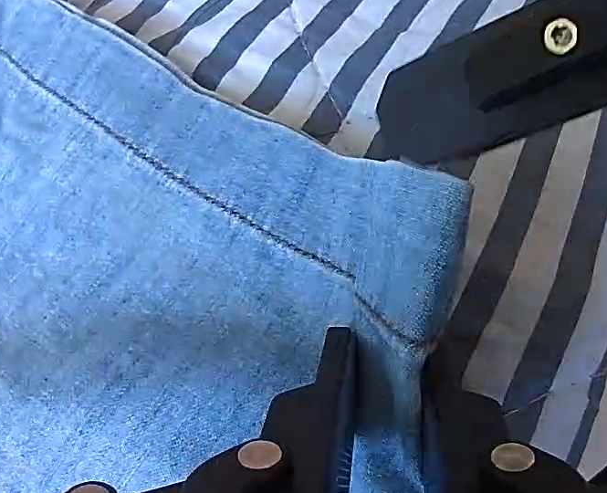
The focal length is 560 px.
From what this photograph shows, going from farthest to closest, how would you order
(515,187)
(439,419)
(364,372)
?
(515,187) → (364,372) → (439,419)

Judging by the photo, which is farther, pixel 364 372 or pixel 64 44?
pixel 64 44

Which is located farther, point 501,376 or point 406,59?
point 406,59

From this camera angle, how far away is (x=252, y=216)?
154mm

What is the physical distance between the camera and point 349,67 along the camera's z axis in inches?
7.46

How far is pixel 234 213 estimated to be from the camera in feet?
0.508

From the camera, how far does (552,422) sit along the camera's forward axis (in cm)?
14.0

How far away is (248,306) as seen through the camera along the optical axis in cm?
14.7

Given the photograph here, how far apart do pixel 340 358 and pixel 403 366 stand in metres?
0.013

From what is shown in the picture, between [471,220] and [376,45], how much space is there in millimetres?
76

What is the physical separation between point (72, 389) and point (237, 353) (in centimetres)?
4.8

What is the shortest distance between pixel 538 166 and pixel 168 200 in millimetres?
120

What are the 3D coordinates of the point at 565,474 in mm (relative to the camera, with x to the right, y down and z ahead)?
(38, 35, 72)

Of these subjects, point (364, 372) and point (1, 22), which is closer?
point (364, 372)

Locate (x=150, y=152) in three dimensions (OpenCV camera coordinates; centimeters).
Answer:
(-4.7, -2.8, 16.5)

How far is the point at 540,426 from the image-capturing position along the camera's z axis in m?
0.140

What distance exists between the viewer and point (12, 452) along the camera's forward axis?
13.4 cm

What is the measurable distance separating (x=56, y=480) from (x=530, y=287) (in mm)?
146

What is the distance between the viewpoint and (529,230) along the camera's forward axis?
6.50 inches

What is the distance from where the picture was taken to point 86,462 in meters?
0.133

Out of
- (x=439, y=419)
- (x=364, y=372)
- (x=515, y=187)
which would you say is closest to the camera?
(x=439, y=419)

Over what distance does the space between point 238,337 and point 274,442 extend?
0.194ft

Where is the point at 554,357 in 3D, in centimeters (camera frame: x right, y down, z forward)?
(7.1, 3.3, 14.8)
